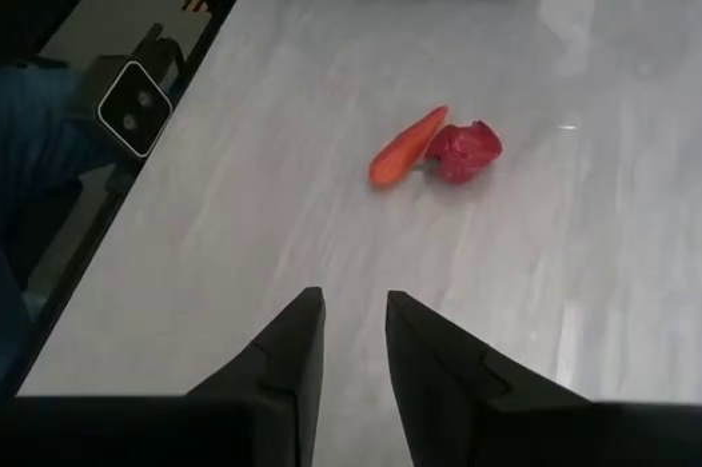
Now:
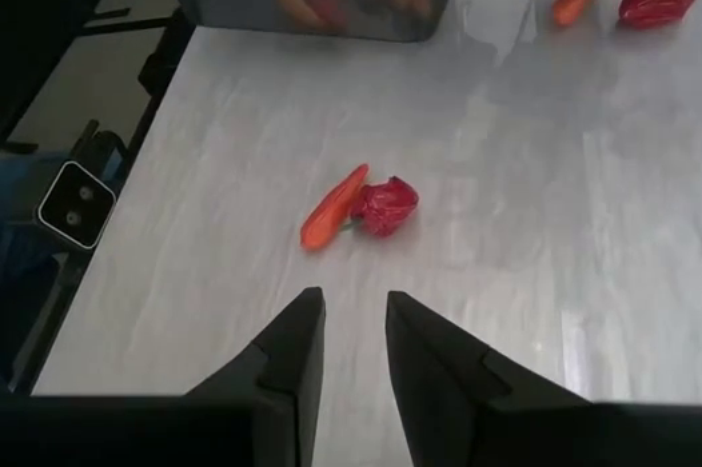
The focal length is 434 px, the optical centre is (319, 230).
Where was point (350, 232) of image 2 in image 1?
[421, 174]
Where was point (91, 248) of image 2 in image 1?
[143, 157]
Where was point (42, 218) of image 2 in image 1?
[101, 115]
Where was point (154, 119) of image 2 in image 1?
[217, 33]
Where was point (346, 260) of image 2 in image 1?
[414, 202]
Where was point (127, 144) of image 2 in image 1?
[186, 58]
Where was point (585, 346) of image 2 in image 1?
[666, 320]
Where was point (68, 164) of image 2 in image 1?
[131, 64]
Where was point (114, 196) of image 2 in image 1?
[170, 108]
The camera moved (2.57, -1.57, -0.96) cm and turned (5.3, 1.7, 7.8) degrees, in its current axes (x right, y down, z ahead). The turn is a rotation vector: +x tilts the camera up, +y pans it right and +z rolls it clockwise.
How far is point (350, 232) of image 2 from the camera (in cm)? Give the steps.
In image 1: (421, 174)
Lens distortion: small
Without the rotation = (421, 174) rotated by (-5.3, -1.7, -7.8) degrees = (401, 202)
Parallax in x = 401 - 350 = 51 px
Pixels from centre = 401 - 319 = 82 px
Depth = (focal length · move right - pixels from centre · move ahead) / parallax = (434 · 2.57 - 82 · (-0.96)) / 51 = (1115.38 - (-78.72)) / 51 = 1194.1 / 51 = 23.4 cm
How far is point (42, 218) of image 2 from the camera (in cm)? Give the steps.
In image 1: (101, 115)
Lens distortion: small
Without the rotation = (101, 115) rotated by (-5.3, -1.7, -7.8) degrees = (78, 187)
Parallax in x = 78 - 42 = 36 px
Pixels from centre = 78 - 319 = -241 px
Depth = (focal length · move right - pixels from centre · move ahead) / parallax = (434 · 2.57 - (-241) · (-0.96)) / 36 = (1115.38 - 231.36) / 36 = 884.02 / 36 = 24.6 cm
